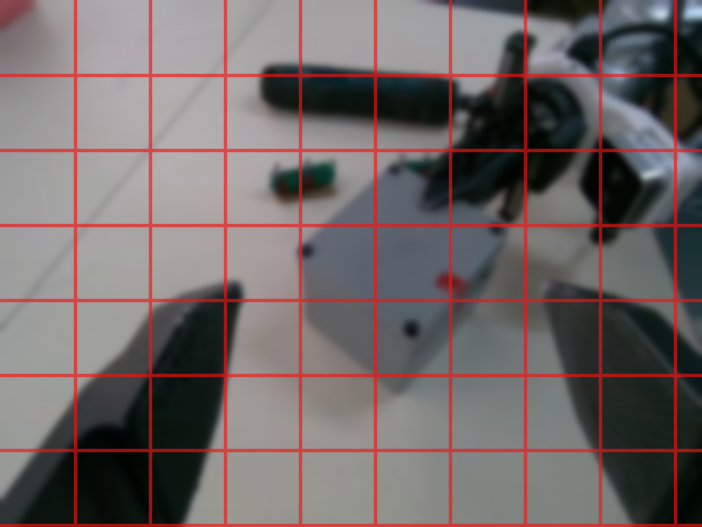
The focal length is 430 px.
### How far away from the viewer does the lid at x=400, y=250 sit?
20.6 centimeters

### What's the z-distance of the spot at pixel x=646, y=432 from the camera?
6.6 centimeters

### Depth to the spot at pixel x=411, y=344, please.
18.1 centimeters

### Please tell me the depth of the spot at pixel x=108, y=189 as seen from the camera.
31.1 centimeters

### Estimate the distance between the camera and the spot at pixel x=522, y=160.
24.1 centimeters

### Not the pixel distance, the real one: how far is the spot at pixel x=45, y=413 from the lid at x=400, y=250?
18.9 centimeters

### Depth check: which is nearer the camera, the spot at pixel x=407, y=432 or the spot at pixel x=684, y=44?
the spot at pixel x=407, y=432

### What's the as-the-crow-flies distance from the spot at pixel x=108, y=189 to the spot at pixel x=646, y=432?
34.0 centimeters

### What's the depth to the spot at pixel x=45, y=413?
20.7 centimeters

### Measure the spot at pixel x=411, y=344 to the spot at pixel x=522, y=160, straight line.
13.0 centimeters

